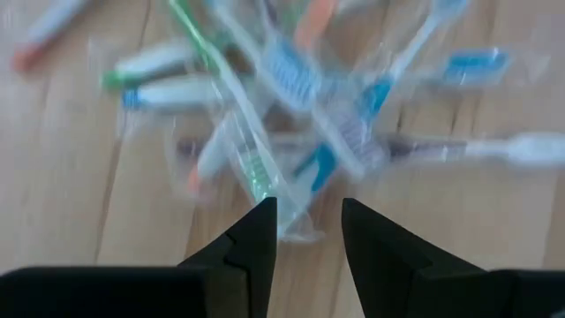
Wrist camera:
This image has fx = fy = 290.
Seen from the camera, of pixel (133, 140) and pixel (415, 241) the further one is pixel (133, 140).
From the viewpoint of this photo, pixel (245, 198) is 0.144 m away.
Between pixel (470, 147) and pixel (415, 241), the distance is 0.080 m.
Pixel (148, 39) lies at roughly 0.147 m from the camera.
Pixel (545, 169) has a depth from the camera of 0.141 m.
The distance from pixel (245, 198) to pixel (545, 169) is 0.149 m.
